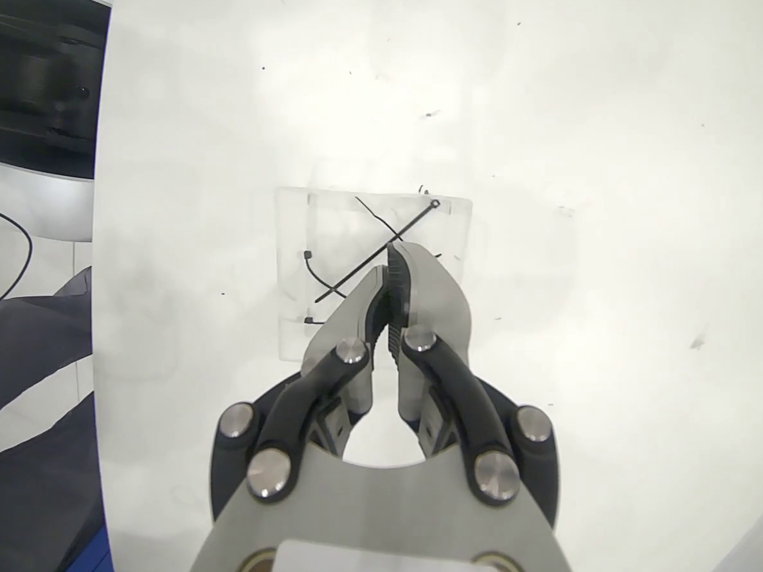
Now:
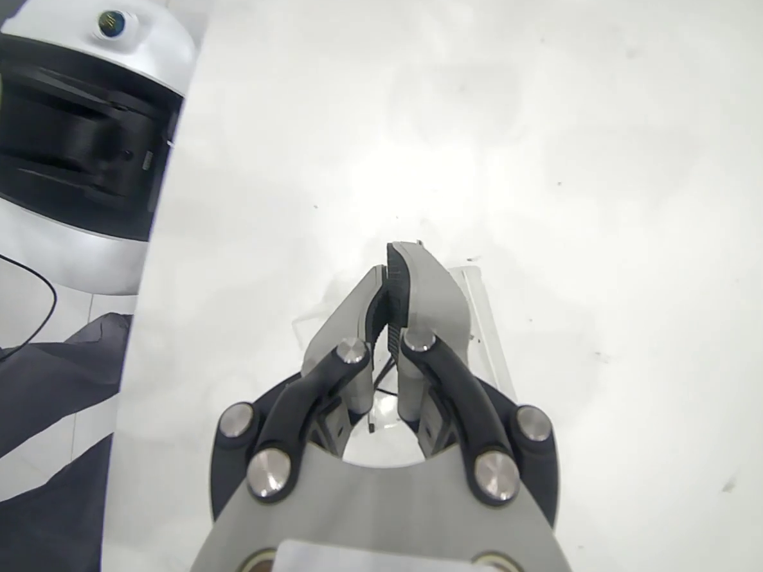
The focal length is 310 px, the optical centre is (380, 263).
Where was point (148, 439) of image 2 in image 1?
[126, 337]
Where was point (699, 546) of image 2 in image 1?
[665, 400]
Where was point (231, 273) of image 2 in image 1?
[183, 152]
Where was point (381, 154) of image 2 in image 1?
[327, 1]
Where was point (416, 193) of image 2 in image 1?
[366, 42]
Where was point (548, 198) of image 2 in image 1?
[504, 38]
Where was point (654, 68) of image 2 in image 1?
out of view
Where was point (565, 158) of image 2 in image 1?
out of view
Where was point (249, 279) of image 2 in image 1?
[202, 156]
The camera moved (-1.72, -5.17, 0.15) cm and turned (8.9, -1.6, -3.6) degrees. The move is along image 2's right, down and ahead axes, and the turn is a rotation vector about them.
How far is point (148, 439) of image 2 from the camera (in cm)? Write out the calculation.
Same point in image 1: (126, 337)
Lens distortion: too large to triangulate
Estimated depth ≈ 20.5 cm
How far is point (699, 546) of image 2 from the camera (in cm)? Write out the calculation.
Same point in image 1: (665, 400)
Lens distortion: too large to triangulate
Estimated depth ≈ 17.4 cm
